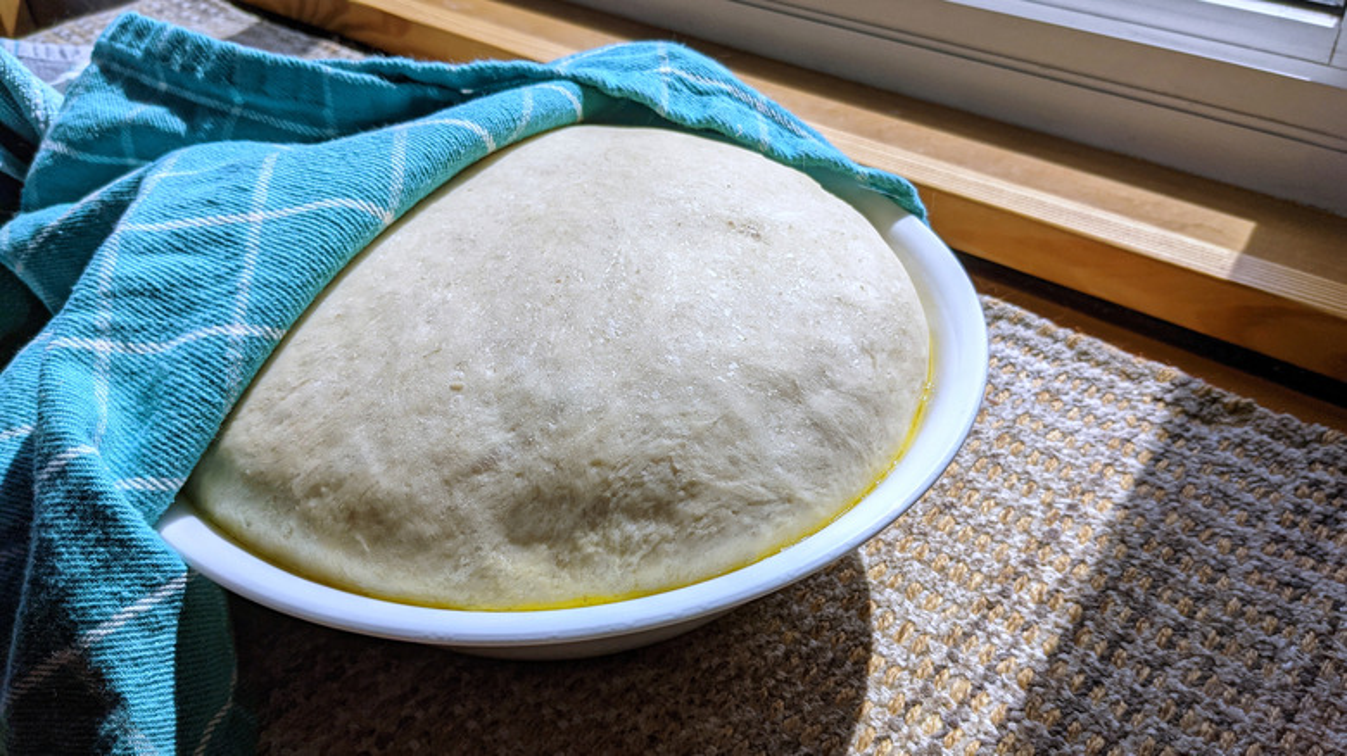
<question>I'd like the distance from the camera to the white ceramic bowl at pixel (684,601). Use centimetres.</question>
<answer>Approximately 43.7 cm</answer>
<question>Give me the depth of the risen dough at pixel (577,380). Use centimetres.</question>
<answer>Approximately 46.7 cm</answer>
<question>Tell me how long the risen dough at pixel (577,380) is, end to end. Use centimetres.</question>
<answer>Approximately 26.4 cm</answer>
